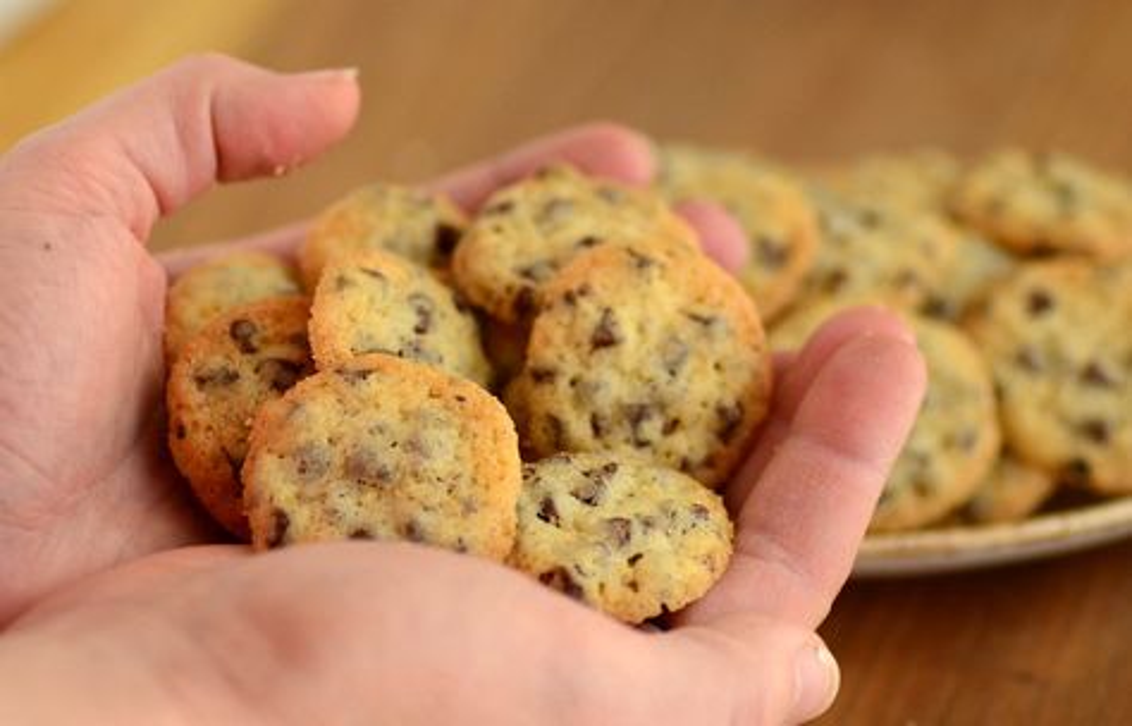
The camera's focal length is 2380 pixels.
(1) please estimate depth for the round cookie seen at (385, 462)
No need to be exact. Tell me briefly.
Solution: Somewhere near 388 mm.
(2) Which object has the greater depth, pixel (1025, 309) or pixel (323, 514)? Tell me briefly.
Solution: Pixel (1025, 309), I'd say.
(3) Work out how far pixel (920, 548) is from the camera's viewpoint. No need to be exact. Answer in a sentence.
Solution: I'd estimate 476 mm.
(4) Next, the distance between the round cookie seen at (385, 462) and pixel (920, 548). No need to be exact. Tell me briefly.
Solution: Roughly 135 mm.
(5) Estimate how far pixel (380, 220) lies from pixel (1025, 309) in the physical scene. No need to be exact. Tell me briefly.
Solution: 154 mm or so.
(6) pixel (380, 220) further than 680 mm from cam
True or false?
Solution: false
